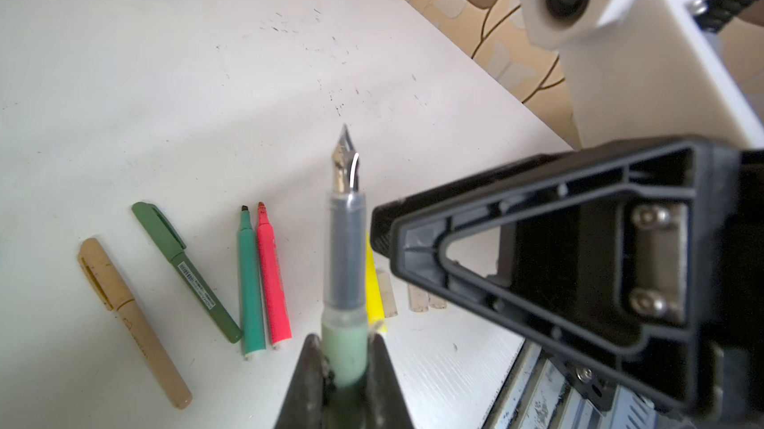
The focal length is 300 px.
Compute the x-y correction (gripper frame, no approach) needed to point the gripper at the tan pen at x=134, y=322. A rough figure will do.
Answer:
15 centimetres left and 9 centimetres down
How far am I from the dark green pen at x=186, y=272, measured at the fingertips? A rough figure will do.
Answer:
19 centimetres
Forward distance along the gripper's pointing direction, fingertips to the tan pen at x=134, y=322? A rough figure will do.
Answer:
9 centimetres
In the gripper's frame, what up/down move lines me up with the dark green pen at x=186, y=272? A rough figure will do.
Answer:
8 centimetres down
